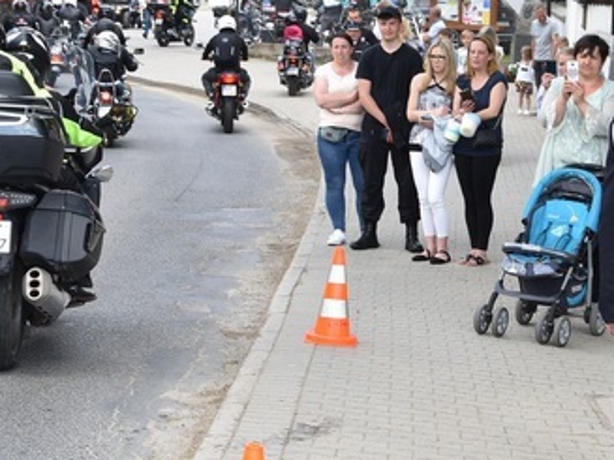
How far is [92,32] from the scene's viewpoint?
79.8ft

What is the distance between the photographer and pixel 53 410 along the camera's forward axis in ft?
29.3

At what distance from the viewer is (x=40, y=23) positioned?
961 inches

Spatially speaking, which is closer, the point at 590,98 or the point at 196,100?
the point at 590,98

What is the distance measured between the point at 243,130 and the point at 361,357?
54.9ft

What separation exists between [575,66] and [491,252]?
263 centimetres

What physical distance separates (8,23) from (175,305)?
44.0 ft

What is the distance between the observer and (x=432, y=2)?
33.6 m

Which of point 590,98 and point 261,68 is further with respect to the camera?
point 261,68

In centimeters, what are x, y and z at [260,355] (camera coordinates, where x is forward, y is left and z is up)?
(999, 24, -65)

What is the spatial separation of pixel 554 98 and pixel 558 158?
0.50 metres

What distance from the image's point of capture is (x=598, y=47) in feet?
38.6

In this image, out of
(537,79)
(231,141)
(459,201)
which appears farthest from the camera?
(537,79)

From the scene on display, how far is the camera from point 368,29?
32.6 metres

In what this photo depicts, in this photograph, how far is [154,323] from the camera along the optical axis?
37.4 feet

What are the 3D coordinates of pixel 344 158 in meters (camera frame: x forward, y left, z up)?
(14.51, -0.28, 0.54)

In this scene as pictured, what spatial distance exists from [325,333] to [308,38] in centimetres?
2303

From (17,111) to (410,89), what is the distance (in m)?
5.05

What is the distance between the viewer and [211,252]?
14.6 meters

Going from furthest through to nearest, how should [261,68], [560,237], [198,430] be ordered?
1. [261,68]
2. [560,237]
3. [198,430]

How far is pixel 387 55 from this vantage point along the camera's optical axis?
1429 centimetres

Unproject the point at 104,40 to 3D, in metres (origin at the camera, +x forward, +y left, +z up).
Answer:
(23.80, 2.49, 2.33)

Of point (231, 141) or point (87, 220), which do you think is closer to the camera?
point (87, 220)
